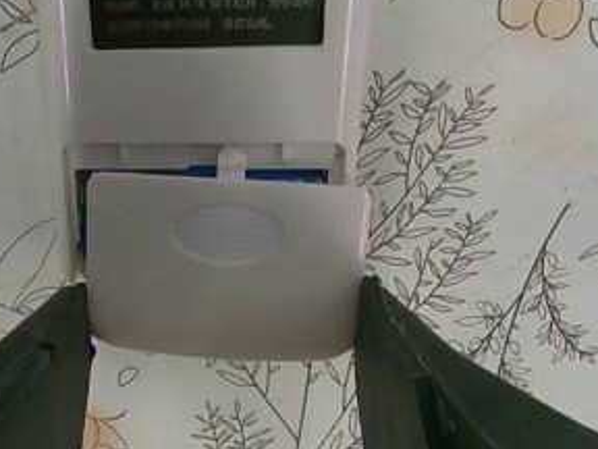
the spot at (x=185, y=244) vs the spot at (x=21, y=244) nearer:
The spot at (x=185, y=244).
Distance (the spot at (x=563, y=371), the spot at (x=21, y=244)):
0.125 meters.
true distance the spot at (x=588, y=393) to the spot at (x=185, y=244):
0.113 meters.
